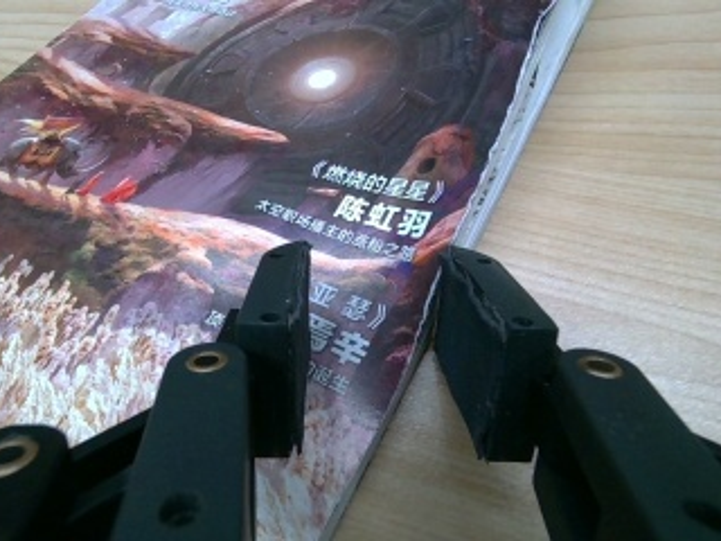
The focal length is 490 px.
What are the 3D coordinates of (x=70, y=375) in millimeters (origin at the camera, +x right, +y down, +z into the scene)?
(-59, 21, 96)

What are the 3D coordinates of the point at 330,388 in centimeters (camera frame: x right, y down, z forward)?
(-0.6, 2.1, 8.8)

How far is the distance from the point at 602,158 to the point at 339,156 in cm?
7.3

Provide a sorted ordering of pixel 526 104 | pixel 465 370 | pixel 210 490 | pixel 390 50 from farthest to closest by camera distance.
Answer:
pixel 390 50 > pixel 526 104 > pixel 465 370 > pixel 210 490

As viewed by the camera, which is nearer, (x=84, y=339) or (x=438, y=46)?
(x=84, y=339)

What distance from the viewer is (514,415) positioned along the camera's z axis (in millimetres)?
75

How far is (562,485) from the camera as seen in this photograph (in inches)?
2.61

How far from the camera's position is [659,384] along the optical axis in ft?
0.34

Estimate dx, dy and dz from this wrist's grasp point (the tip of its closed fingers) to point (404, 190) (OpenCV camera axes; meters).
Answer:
(0.007, -0.025, 0.000)

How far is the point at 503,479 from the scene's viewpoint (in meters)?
0.10

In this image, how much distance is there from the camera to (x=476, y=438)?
0.08 meters

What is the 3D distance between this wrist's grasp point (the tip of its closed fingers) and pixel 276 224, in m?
0.03

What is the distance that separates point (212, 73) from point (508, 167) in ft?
0.34

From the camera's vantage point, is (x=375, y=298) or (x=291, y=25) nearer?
(x=375, y=298)

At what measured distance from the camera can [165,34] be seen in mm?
180

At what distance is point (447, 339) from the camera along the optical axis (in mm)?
92

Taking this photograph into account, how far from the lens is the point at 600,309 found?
4.51 inches

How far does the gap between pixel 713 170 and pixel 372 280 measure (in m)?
0.10

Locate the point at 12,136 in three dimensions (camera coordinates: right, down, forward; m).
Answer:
(-0.119, -0.046, 0.160)

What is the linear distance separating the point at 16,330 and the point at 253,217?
0.06m

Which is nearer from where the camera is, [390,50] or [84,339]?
[84,339]

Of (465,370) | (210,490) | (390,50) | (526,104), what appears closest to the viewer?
(210,490)

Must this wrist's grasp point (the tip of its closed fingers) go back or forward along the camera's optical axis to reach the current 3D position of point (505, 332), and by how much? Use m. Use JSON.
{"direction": "back", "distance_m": 0.042}

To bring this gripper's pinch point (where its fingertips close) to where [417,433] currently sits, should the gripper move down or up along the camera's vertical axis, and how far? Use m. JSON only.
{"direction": "down", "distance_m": 0.027}

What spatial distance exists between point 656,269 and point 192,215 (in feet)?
0.37

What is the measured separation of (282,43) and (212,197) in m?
0.07

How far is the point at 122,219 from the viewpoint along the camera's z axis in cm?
12.5
